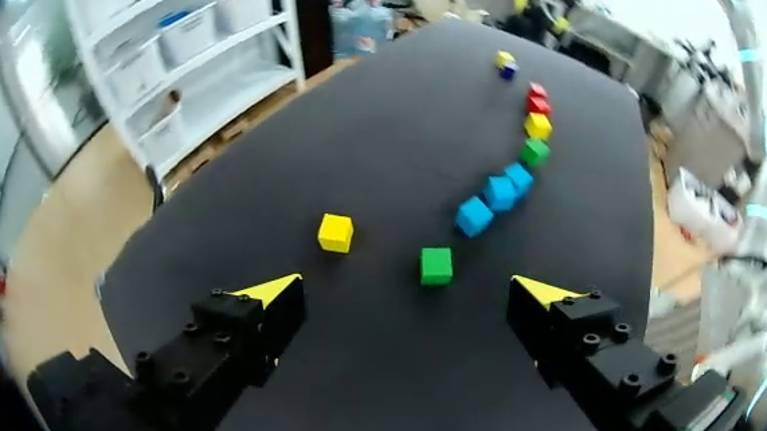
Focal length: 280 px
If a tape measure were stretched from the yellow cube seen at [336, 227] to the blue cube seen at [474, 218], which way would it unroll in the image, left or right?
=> right
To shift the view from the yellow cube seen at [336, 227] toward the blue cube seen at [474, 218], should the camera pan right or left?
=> right
